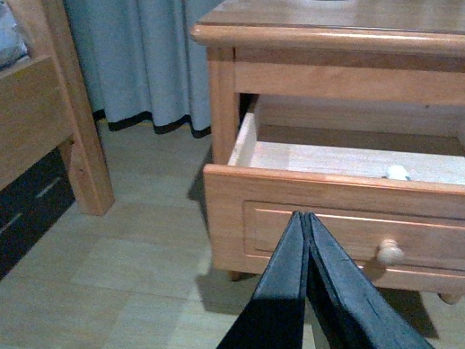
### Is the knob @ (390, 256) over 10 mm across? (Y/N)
Y

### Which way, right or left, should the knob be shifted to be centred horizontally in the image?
Left

